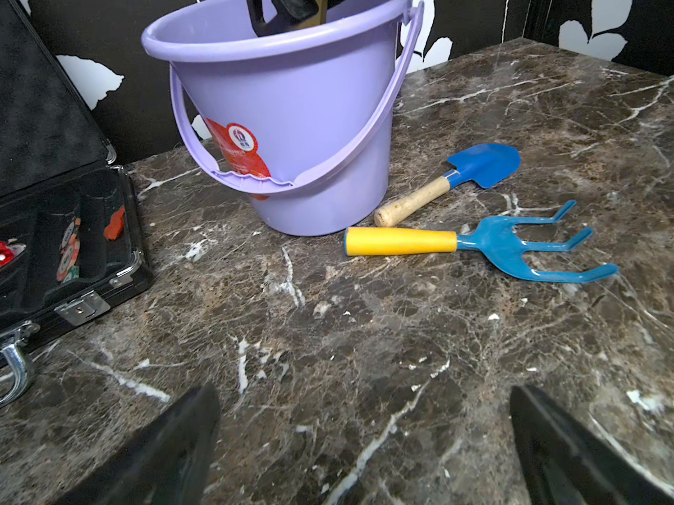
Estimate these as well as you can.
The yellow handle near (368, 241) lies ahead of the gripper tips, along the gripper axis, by 17.8 cm.
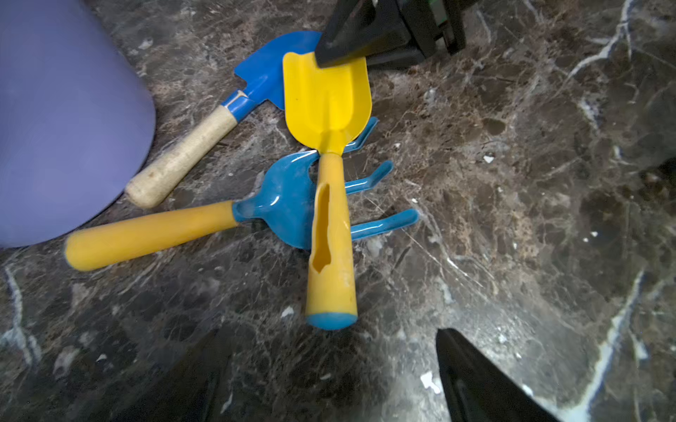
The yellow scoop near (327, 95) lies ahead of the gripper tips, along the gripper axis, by 14.7 cm.
